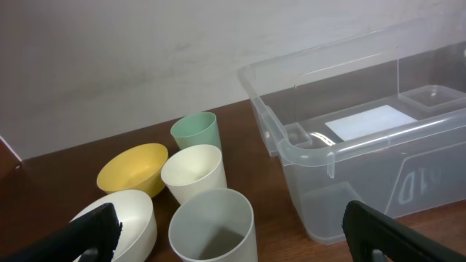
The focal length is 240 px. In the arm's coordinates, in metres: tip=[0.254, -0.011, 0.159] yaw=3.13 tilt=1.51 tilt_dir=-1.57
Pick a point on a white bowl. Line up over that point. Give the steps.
White bowl: at (132, 201)
Where the gripper would land: below the picture
Gap right in the picture ~ -0.175 m
Gap up in the picture ~ 0.170 m
Picture right, in the arm's axes = (cos(yaw), sin(yaw)) = (cos(3.13), sin(3.13)) = (-1.000, 0.012)
Picture up, in the arm's axes = (-sin(yaw), cos(yaw)) = (-0.012, -1.000)
Move = gap right * picture right + gap up * picture up = -0.175 * (-1.000, 0.012) + 0.170 * (-0.012, -1.000) = (0.173, -0.172) m
Goal = tip + move = (0.254, -0.011) + (0.173, -0.172) = (0.427, -0.183) m
Distance to move = sqrt(0.173**2 + (-0.172)**2) = 0.244 m
Lined up before the move (within 0.02 m)? 0.244 >= 0.02, so no
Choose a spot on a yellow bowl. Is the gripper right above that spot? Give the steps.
Yellow bowl: at (129, 172)
Where the gripper would land: below the picture
Gap right in the picture ~ -0.229 m
Gap up in the picture ~ 0.271 m
Picture right, in the arm's axes = (cos(yaw), sin(yaw)) = (cos(3.13), sin(3.13)) = (-1.000, 0.012)
Picture up, in the arm's axes = (-sin(yaw), cos(yaw)) = (-0.012, -1.000)
Move = gap right * picture right + gap up * picture up = -0.229 * (-1.000, 0.012) + 0.271 * (-0.012, -1.000) = (0.226, -0.274) m
Goal = tip + move = (0.254, -0.011) + (0.226, -0.274) = (0.480, -0.285) m
Distance to move = sqrt(0.226**2 + (-0.274)**2) = 0.355 m
Lined up (within 0.02 m)? 0.355 >= 0.02, so no
